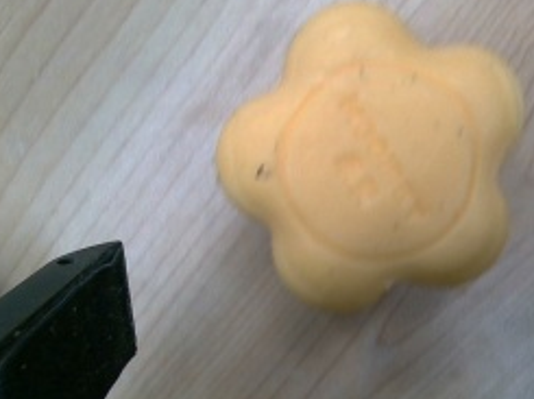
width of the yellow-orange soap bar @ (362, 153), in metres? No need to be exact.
About 0.06m

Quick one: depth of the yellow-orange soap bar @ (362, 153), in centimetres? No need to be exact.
About 9cm

